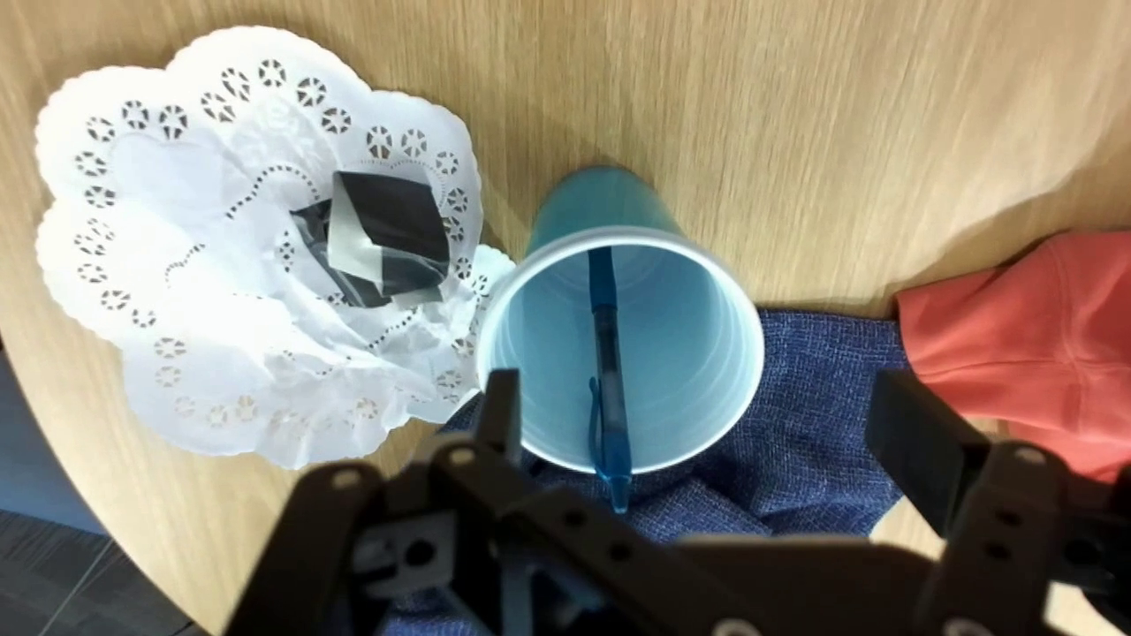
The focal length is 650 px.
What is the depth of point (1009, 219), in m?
0.34
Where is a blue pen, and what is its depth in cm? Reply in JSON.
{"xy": [609, 362], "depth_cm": 26.0}
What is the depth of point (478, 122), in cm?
29.9
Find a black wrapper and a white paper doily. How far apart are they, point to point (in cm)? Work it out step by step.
Black wrapper: at (393, 230), depth ≈ 28.0 cm
White paper doily: at (222, 354), depth ≈ 32.4 cm
Difference across the image ≈ 11.3 cm
Depth difference = 32.4 - 28.0 = 4.4 cm
Straight-line distance = √(difference across the image² + depth difference²) = √(11.3² + 4.4²) = 12.1 cm
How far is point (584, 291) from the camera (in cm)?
31.6
